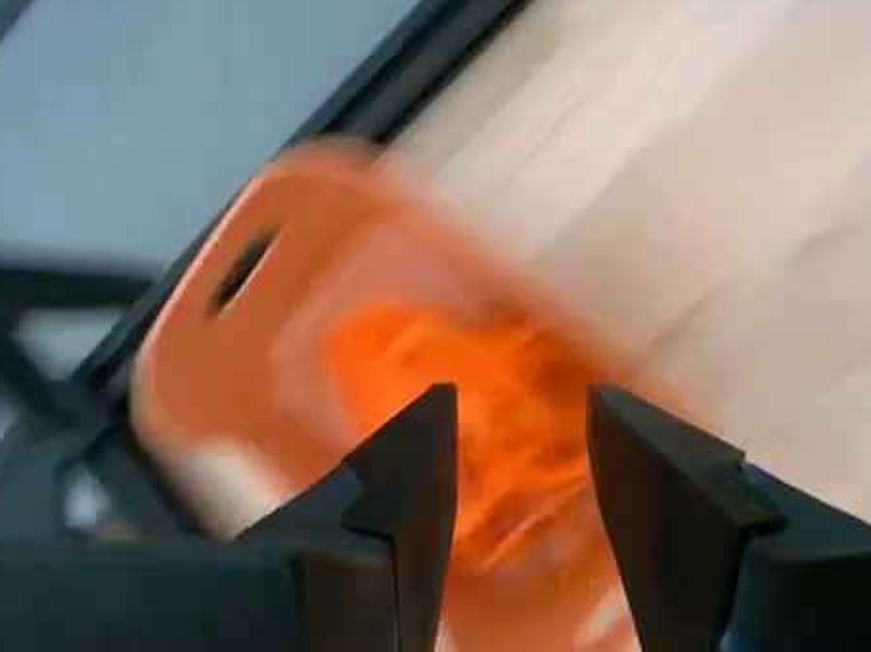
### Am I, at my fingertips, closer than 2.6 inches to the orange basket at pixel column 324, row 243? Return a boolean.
false

